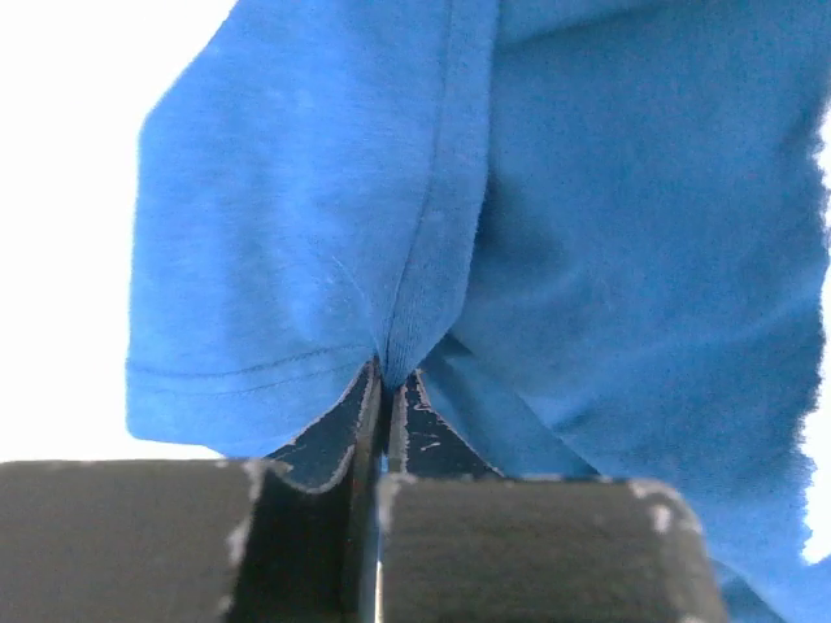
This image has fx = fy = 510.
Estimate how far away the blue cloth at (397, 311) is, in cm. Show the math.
Physical span ≈ 18.5 cm
Opposite edges: (131, 311), (818, 311)
Span in the image = 818 − 131 = 687 px
Depth = focal length × physical span ÷ span in the image = 510 × 18.5 ÷ 687 = 13.7 cm
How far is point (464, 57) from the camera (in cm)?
12.0
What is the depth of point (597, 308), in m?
0.139
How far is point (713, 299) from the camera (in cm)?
13.6
